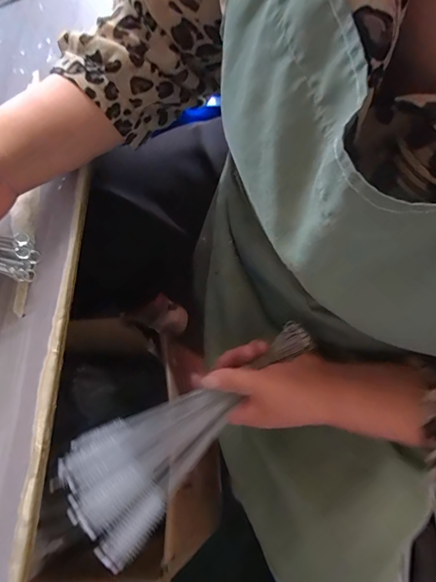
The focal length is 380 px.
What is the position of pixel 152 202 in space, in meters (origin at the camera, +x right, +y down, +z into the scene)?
(-0.084, -0.112, 0.462)

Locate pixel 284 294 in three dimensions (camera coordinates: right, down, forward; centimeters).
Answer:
(6.7, 0.3, 39.8)

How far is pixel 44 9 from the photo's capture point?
424 millimetres

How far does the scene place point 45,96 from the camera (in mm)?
271

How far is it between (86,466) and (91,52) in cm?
35.9

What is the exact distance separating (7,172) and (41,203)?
66 millimetres

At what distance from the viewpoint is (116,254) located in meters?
0.534

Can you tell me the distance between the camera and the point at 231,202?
417 mm

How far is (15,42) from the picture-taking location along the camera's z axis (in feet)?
1.316

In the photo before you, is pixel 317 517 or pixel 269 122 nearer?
pixel 269 122

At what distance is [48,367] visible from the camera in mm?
278

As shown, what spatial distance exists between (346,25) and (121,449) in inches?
13.81

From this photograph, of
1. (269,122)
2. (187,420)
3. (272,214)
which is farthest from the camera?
(187,420)

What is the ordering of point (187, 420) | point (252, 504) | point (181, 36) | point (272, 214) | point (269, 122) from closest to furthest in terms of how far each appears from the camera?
point (269, 122)
point (272, 214)
point (181, 36)
point (187, 420)
point (252, 504)

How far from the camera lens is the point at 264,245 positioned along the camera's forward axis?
38.7 centimetres

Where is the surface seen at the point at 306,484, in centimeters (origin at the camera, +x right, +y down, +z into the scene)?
(9.1, 20.1, 41.5)

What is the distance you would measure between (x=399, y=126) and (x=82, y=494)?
35.1 cm

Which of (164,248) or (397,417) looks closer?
(397,417)

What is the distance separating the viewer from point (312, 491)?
0.408 m

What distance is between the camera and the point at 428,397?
1.016 ft

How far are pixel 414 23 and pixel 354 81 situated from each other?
0.038 metres

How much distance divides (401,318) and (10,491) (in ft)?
0.894

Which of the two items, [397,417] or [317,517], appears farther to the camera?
[317,517]
